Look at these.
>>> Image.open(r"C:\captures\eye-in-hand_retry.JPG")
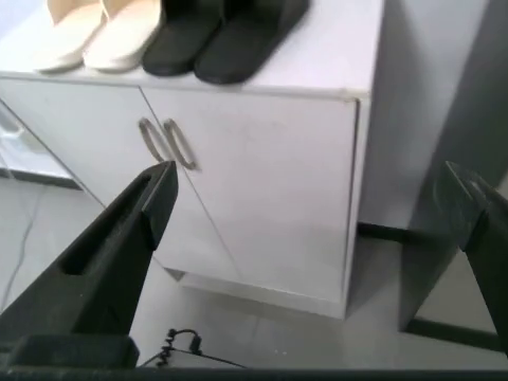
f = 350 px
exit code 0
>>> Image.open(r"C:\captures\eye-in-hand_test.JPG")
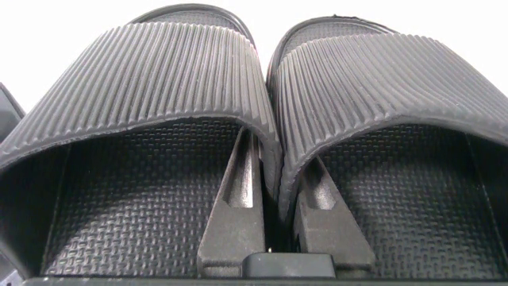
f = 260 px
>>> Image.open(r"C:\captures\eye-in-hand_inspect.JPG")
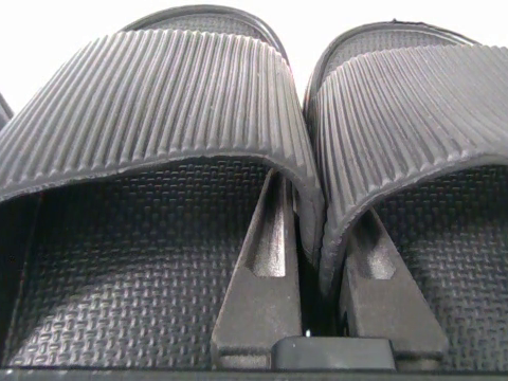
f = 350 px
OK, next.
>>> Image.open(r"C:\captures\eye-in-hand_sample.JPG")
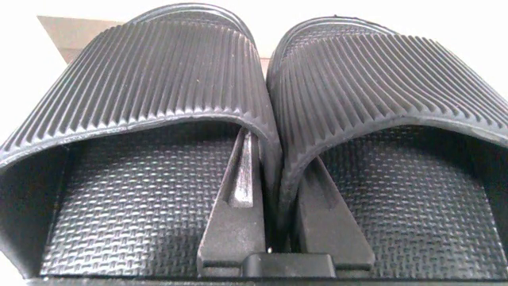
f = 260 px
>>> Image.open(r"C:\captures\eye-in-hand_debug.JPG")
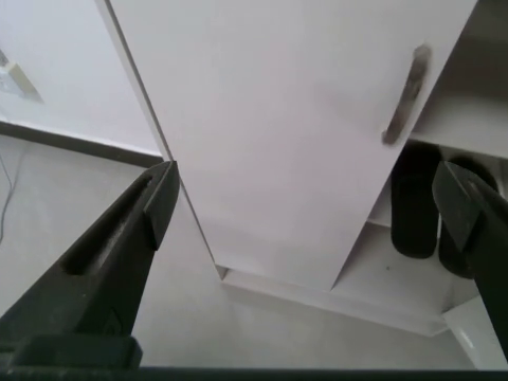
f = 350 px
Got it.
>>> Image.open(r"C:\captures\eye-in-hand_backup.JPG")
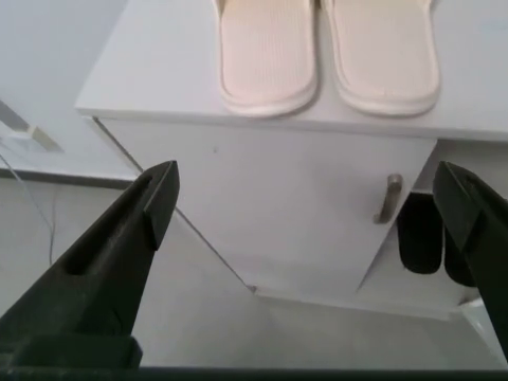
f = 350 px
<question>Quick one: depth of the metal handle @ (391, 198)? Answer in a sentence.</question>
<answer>The metal handle @ (391, 198) lies at roughly 309 millimeters from the camera.</answer>
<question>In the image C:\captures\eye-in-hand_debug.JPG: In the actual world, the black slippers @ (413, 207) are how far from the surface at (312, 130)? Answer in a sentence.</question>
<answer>The distance separating the black slippers @ (413, 207) and the surface at (312, 130) is roughly 342 millimeters.</answer>
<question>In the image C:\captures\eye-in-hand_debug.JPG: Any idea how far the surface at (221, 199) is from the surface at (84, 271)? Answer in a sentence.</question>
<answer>The segment joining the surface at (221, 199) and the surface at (84, 271) has a length of 424 millimeters.</answer>
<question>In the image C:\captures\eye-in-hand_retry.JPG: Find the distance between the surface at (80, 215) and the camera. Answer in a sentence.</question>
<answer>The estimated depth of the surface at (80, 215) from the camera is 1264 millimeters.</answer>
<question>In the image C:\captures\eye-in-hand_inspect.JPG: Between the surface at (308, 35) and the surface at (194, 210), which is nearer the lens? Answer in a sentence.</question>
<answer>Of the surface at (308, 35) and the surface at (194, 210), the one nearer the lens is the surface at (194, 210).</answer>
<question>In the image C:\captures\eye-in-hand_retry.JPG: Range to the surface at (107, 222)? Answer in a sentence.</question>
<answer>The surface at (107, 222) lies at roughly 93 millimeters from the camera.</answer>
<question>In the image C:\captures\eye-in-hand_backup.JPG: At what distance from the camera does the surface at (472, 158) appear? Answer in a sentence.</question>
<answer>The scene depth at the surface at (472, 158) is 455 millimeters.</answer>
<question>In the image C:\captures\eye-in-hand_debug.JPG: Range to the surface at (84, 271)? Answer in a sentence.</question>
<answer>The surface at (84, 271) lies at roughly 86 millimeters from the camera.</answer>
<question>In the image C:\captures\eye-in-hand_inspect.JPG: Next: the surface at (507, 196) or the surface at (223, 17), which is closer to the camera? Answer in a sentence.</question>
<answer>Between the surface at (507, 196) and the surface at (223, 17), the one more in the foreground is the surface at (507, 196).</answer>
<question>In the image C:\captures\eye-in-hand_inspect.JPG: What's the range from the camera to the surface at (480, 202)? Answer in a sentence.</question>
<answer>The surface at (480, 202) has a depth from the camera of 101 millimeters.</answer>
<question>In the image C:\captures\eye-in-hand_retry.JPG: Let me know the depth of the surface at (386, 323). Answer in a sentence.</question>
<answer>From the lens, the surface at (386, 323) is about 976 millimeters away.</answer>
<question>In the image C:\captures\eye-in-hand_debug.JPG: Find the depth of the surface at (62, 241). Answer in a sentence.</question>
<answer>From the lens, the surface at (62, 241) is about 994 millimeters away.</answer>
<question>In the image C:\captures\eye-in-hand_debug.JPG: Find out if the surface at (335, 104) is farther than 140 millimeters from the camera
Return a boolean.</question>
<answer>True</answer>
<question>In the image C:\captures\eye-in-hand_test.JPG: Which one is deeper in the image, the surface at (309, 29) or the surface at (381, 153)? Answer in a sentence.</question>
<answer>When the surface at (381, 153) and the surface at (309, 29) are compared by camera distance, the farther is the surface at (309, 29).</answer>
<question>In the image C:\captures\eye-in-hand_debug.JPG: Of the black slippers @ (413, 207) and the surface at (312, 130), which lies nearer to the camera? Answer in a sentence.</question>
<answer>In the depth comparison of the black slippers @ (413, 207) and the surface at (312, 130), the closer one is the surface at (312, 130).</answer>
